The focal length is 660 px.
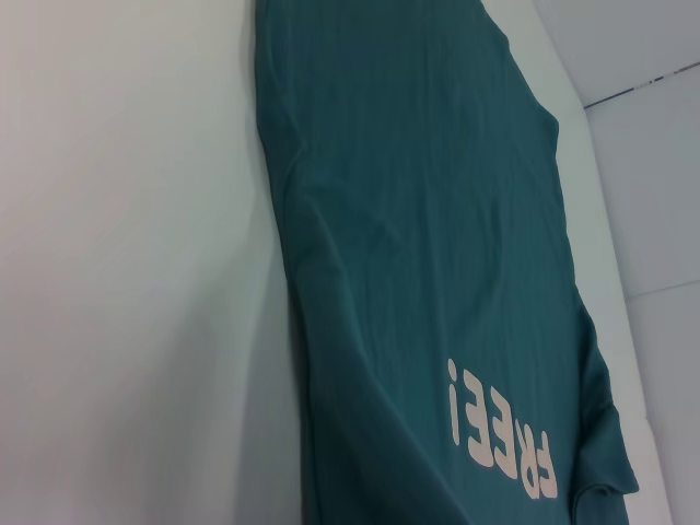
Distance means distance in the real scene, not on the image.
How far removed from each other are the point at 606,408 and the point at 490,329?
7.53 inches

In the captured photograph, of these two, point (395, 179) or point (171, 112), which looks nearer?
point (171, 112)

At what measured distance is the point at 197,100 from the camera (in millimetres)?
255

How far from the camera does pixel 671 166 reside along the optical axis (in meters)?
1.031

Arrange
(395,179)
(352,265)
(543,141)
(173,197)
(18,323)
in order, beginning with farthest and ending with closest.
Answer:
(543,141), (395,179), (352,265), (173,197), (18,323)

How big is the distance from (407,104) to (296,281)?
0.693 ft

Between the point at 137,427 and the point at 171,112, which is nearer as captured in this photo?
the point at 137,427

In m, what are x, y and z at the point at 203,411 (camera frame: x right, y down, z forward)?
(-0.044, 0.046, 0.213)

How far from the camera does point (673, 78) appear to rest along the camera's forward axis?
1.091 m

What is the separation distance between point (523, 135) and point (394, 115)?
322 mm

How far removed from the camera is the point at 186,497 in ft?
0.649

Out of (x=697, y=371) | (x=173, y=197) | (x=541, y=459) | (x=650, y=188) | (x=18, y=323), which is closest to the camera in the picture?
(x=18, y=323)

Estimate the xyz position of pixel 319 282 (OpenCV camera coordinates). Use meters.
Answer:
(-0.009, 0.007, 0.273)

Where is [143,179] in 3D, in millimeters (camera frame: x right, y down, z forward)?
(-65, -28, 219)

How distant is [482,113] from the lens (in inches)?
23.33

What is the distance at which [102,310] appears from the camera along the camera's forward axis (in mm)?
191

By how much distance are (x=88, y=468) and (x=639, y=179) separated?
1045 millimetres

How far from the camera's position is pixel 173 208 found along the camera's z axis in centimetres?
22.7

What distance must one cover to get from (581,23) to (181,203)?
0.954 metres

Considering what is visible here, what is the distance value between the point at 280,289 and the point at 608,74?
100.4 centimetres

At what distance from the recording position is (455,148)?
49.9 centimetres

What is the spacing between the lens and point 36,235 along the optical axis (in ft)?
0.588

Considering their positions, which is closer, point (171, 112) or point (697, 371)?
point (171, 112)
